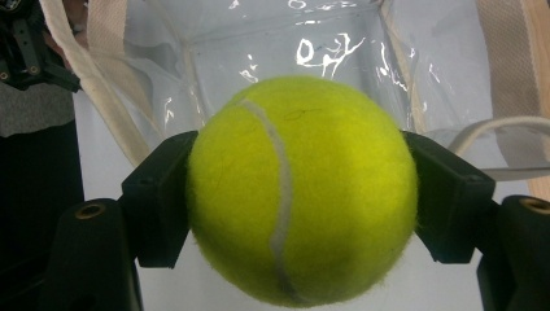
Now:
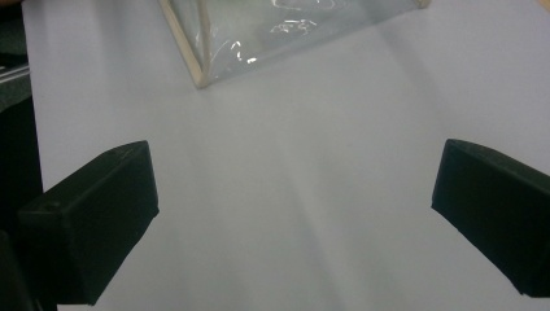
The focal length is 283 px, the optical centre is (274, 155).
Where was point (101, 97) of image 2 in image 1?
hidden
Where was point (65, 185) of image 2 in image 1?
on the gripper
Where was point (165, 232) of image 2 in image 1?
out of view
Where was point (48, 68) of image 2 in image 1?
[94, 153]
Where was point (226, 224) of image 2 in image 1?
out of view
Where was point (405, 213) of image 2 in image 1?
out of view
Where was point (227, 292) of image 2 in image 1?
out of view
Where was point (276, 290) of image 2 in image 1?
out of view
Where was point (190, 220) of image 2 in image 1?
out of view
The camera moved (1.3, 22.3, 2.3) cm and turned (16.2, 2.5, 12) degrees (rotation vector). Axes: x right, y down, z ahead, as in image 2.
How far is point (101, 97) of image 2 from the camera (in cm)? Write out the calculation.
Match in image 1: hidden, so can't triangulate
Depth: about 26.5 cm
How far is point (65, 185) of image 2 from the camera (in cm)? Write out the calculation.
Match in image 1: it moves with the camera, so can't triangulate
Depth: about 6.2 cm
